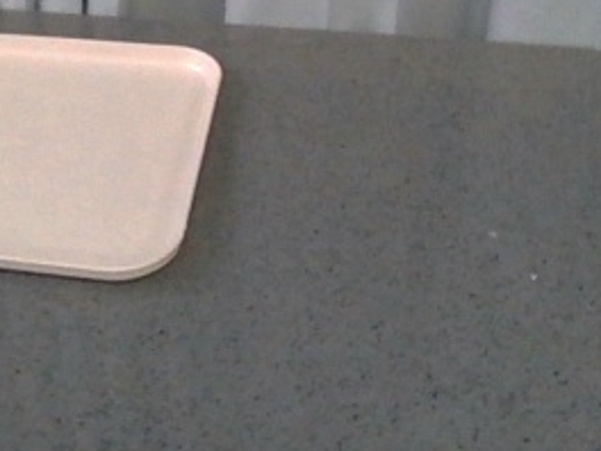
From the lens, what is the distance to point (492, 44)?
67.3 centimetres

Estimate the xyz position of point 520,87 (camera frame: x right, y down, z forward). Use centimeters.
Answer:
(14.6, -9.3, 62.4)

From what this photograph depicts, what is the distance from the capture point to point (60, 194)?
0.50m

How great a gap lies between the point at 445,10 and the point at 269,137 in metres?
0.20

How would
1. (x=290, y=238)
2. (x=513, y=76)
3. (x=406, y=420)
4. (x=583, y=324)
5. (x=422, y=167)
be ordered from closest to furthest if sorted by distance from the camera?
(x=406, y=420)
(x=583, y=324)
(x=290, y=238)
(x=422, y=167)
(x=513, y=76)

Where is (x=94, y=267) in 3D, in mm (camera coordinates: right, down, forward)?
(-102, 21, 447)

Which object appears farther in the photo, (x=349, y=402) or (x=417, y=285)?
(x=417, y=285)

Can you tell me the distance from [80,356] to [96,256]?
6.5 cm

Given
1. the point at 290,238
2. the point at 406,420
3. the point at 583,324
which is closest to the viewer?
the point at 406,420

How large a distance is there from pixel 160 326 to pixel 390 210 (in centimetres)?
15.0

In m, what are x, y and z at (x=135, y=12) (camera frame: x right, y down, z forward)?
(-0.127, -0.164, 0.681)

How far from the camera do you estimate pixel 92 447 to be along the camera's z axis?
377 millimetres

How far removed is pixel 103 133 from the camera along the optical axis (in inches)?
21.62

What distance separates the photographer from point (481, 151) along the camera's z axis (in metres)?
0.56

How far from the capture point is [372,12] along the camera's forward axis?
0.66 meters

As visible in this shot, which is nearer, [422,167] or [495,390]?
[495,390]

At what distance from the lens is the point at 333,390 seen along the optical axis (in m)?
0.41

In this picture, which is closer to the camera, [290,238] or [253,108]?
[290,238]

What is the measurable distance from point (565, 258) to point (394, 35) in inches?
9.82

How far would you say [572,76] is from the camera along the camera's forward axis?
642 mm

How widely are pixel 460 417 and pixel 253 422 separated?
8.7cm

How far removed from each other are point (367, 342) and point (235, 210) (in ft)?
0.37

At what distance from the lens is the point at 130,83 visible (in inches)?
23.47
